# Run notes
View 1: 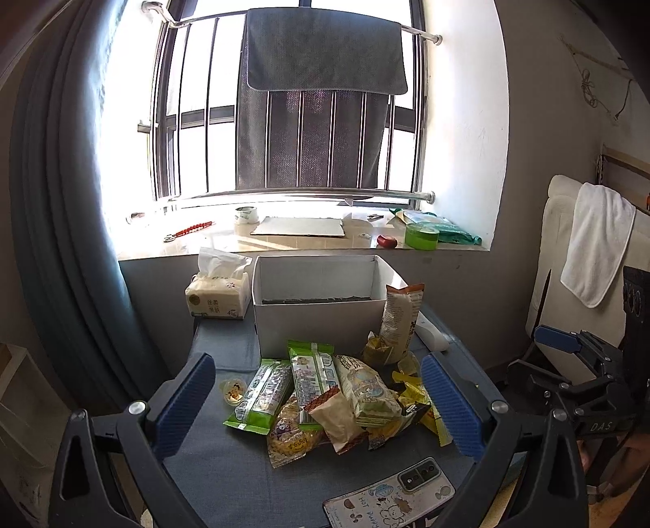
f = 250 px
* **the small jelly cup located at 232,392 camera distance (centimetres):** 34.2
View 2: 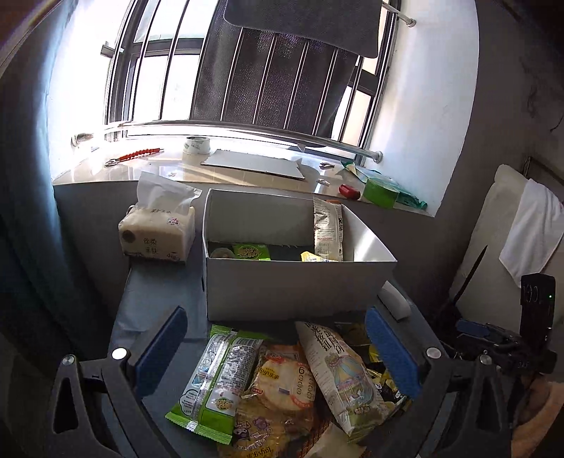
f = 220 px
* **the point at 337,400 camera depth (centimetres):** 16.7
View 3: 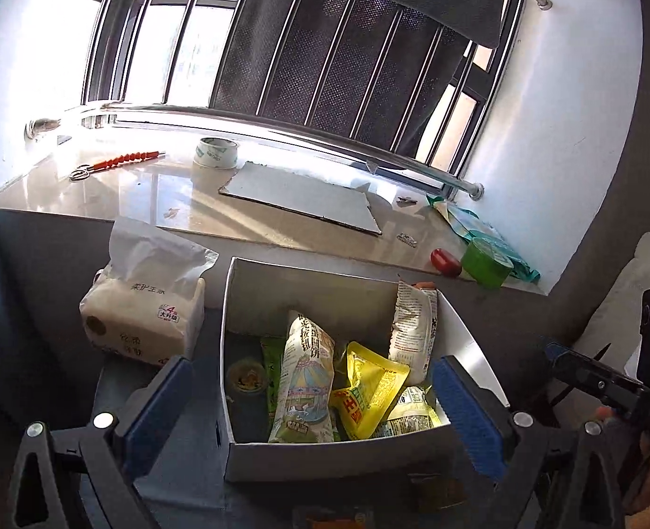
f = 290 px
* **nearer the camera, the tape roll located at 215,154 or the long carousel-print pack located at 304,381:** long carousel-print pack
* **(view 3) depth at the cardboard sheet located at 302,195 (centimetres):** 52.5
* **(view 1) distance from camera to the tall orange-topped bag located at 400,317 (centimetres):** 37.1
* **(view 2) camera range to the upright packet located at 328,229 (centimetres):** 41.5
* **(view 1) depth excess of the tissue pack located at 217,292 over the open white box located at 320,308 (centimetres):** 10.3
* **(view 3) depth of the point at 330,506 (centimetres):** 21.7
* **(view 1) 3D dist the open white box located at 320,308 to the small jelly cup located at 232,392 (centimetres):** 19.7
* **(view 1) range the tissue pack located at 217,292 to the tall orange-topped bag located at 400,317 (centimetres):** 37.7
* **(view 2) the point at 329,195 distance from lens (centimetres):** 50.9
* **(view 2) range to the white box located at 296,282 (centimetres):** 27.9
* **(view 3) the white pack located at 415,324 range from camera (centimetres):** 34.6
